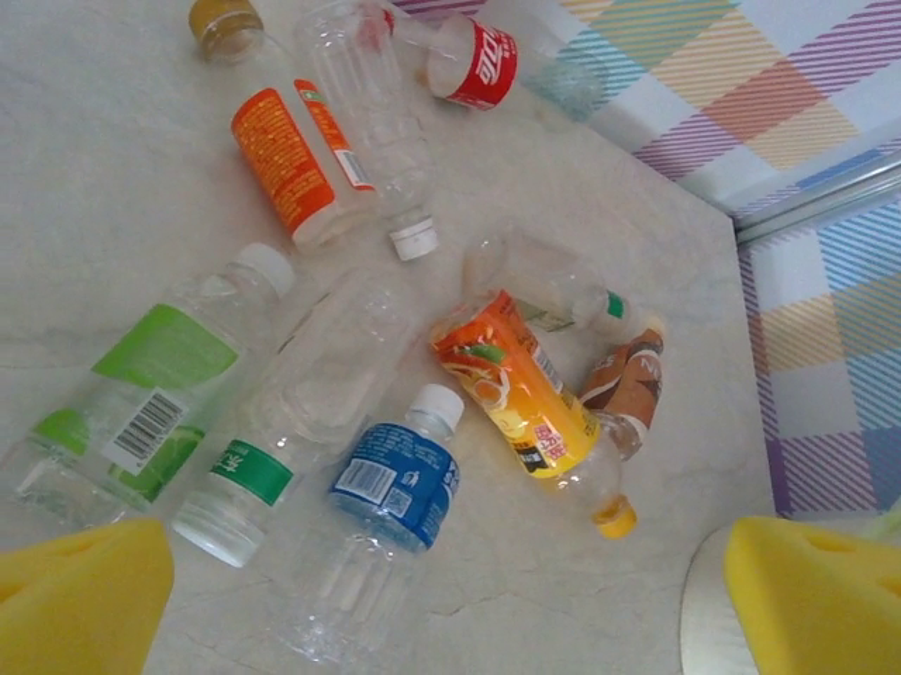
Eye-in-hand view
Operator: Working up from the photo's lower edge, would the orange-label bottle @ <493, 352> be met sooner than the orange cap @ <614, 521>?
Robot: No
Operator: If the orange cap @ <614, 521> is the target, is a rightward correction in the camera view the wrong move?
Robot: No
